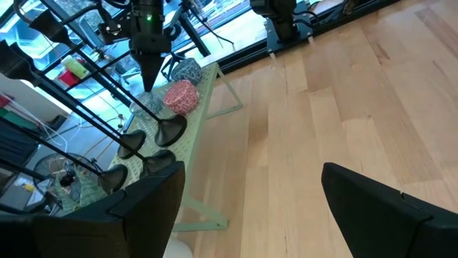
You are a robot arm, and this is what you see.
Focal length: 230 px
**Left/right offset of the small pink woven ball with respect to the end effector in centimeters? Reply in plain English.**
Probably 9.7 cm left.

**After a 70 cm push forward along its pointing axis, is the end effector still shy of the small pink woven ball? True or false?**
False.

